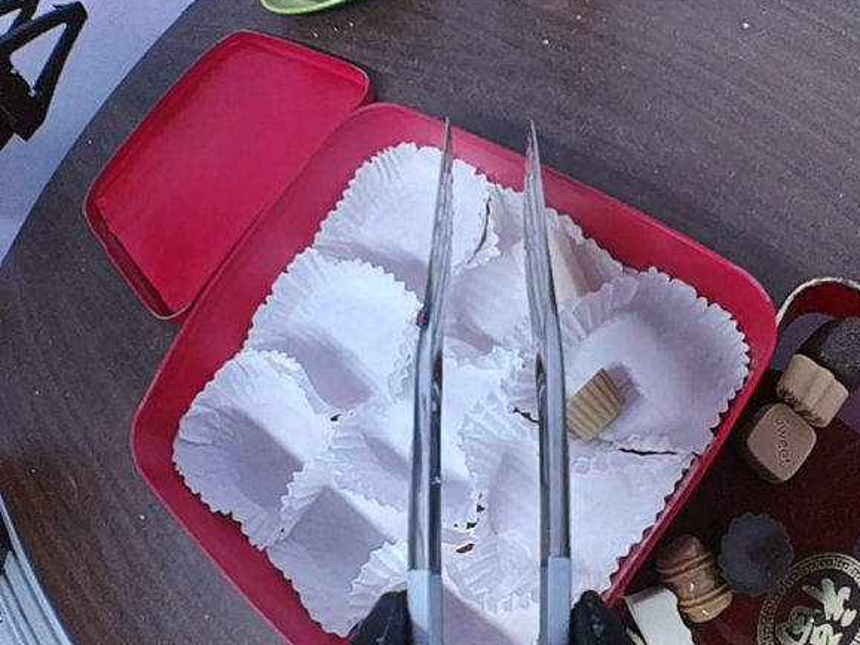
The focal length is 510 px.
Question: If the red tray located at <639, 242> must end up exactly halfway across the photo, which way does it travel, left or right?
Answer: left

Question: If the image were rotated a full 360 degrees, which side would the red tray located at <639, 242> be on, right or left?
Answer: right

